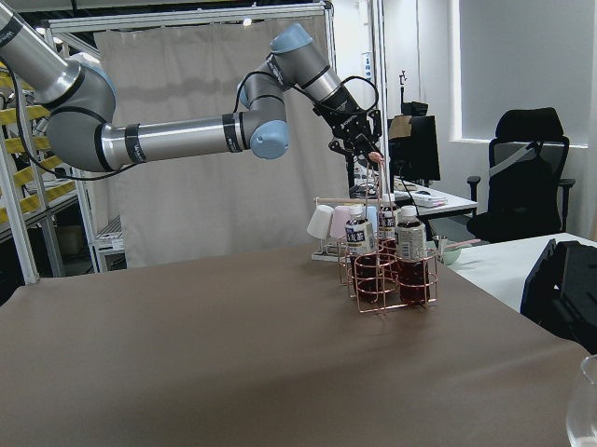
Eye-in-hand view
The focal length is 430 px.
| camera range to the spot at pixel column 107, row 291 (millimetres) | 1208 |
| Euclidean the spot at pixel column 219, row 359–the spot at pixel column 107, row 291 (millimetres) | 562 |
| shallower of the spot at pixel column 219, row 359 and the spot at pixel column 315, row 142 | spot at pixel column 219, row 359 |
| camera-to-spot at pixel column 98, row 231 distance (millimetres) | 2095 |
| the spot at pixel column 275, row 122 depth (millimetres) | 806 |
| depth at the spot at pixel column 359, row 232 (millimetres) | 1021 |
| the spot at pixel column 316, row 99 depth value (millimetres) | 951 |
